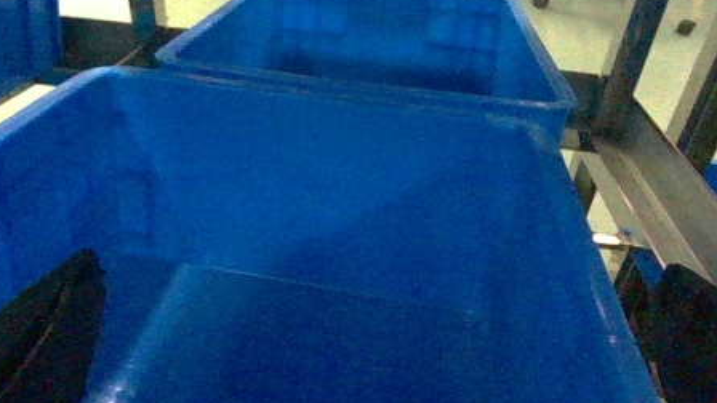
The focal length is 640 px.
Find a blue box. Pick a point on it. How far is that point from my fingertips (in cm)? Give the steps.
Where the fingertips would meet: at (376, 275), depth ~ 10.1 cm
Blue box: at (421, 43), depth ~ 87.0 cm
Ahead = object depth - fingertip depth = 87.0 - 10.1 = 76.9 cm
Right of the fingertips ~ 12.9 cm
Down from the fingertips ~ -14.2 cm
Total distance = sqrt(ahead**2 + right**2 + down**2) = sqrt(76.9**2 + 12.9**2 + (-14.2)**2) = 79.3 cm
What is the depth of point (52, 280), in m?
0.088
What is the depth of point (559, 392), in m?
0.279
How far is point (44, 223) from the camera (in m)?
0.404
